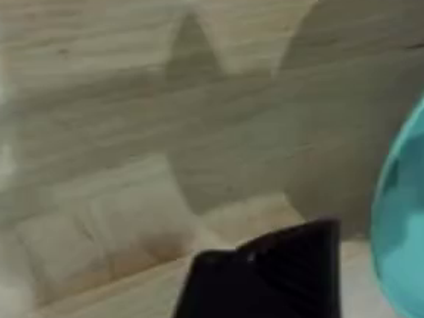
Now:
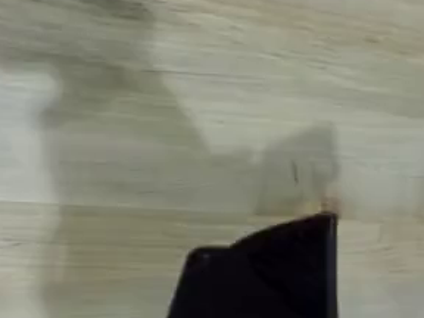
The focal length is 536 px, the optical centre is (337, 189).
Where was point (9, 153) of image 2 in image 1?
out of view
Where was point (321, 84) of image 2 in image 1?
[70, 81]
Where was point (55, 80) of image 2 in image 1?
out of view
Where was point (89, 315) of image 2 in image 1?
out of view
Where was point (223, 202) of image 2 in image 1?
out of view
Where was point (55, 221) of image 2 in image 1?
out of view
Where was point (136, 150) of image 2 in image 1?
out of view
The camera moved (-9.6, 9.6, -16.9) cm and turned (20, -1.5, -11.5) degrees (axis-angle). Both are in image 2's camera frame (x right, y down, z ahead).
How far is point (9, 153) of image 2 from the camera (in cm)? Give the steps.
Match in image 1: out of view, so can't triangulate
Depth by eye: about 32.3 cm
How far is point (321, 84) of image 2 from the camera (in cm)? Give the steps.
Match in image 1: (70, 81)
Lens distortion: small
Corrected for the turn = (70, 81) rotated by (-20, 1.5, 11.5) degrees = (101, 221)
Parallax in x = 101 - 321 = -220 px
Pixels from centre = 101 - 337 = -236 px
Depth = (focal length * move right - pixels from centre * move ahead) / parallax = (536 * (-9.6) - (-236) * (-16.9)) / (-220) = (-5145.6 - 3988.4) / (-220) = -9134 / (-220) = 41.5 cm
